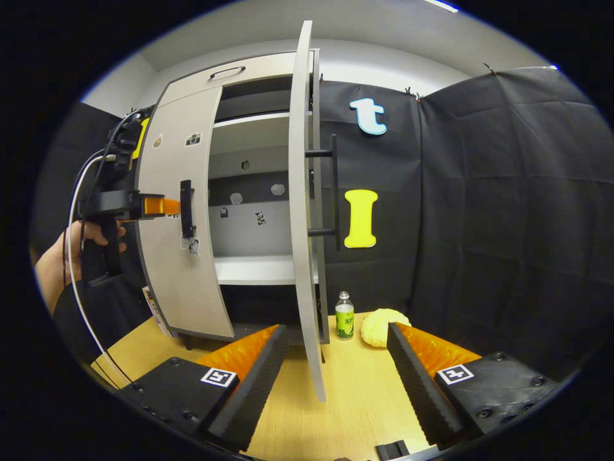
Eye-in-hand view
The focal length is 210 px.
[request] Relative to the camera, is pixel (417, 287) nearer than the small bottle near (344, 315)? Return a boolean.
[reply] False
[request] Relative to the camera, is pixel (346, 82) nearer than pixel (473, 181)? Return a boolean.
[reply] False
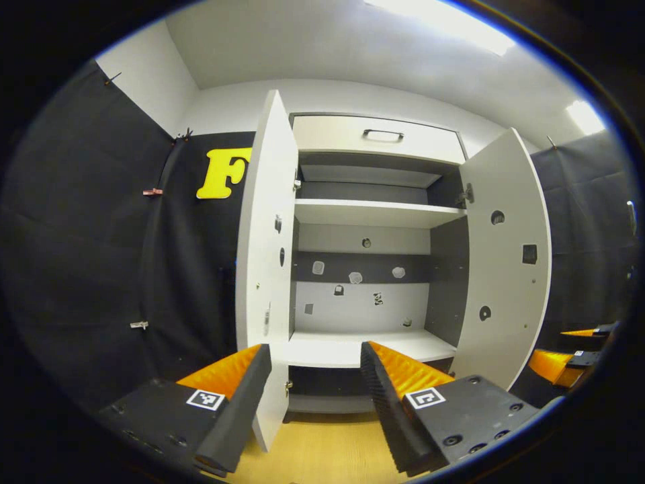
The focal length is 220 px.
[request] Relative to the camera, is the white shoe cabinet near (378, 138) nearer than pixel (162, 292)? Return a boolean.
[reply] True
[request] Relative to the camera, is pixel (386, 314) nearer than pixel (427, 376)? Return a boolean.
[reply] False
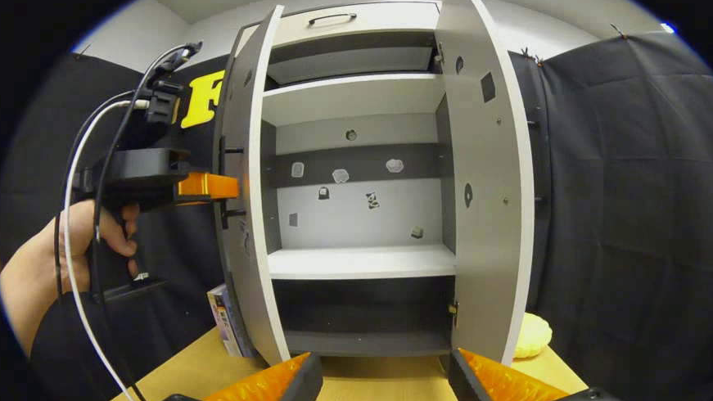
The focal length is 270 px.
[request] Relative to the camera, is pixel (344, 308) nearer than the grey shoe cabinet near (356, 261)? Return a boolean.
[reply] False
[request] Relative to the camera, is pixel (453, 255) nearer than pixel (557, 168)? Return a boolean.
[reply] True
